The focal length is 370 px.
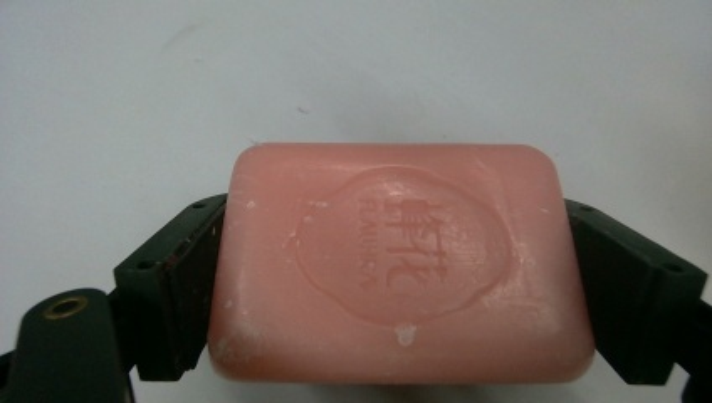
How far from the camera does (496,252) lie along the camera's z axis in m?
0.074

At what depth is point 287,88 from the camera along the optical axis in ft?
0.486

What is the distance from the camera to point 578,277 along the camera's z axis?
7.6 cm

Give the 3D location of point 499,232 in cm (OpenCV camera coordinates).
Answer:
(3.0, 0.7, 7.6)

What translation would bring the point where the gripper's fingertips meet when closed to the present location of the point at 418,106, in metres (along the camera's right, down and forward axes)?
(0.016, -0.044, 0.031)

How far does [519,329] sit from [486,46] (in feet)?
0.417

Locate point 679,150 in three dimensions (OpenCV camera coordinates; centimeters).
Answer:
(11.8, -1.9, 13.3)

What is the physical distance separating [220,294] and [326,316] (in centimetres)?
2.2

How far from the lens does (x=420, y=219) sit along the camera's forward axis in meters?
0.076

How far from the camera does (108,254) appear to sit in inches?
4.75

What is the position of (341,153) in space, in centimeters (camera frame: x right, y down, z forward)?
(-0.3, -1.1, 8.4)

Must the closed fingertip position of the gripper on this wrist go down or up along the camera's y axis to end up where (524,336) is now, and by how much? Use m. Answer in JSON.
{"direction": "down", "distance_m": 0.019}

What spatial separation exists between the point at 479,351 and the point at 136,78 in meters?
0.163

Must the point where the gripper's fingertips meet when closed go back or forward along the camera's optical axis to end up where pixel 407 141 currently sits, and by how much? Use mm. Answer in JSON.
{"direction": "forward", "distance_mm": 24}

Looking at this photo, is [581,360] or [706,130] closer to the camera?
[581,360]

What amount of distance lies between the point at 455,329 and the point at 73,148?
0.494 feet

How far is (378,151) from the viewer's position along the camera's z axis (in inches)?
3.31

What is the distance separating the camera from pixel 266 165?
0.272 ft

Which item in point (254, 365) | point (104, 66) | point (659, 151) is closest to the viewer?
point (254, 365)

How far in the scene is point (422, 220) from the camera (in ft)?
0.249

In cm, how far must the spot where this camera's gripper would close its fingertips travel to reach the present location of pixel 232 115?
7.6

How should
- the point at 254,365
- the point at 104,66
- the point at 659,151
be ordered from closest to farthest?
the point at 254,365 → the point at 659,151 → the point at 104,66

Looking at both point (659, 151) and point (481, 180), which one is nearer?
point (481, 180)

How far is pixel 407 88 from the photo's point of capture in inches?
5.78

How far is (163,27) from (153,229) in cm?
9.8

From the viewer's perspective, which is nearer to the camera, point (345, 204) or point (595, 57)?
point (345, 204)

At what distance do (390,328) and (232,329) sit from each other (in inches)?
1.18
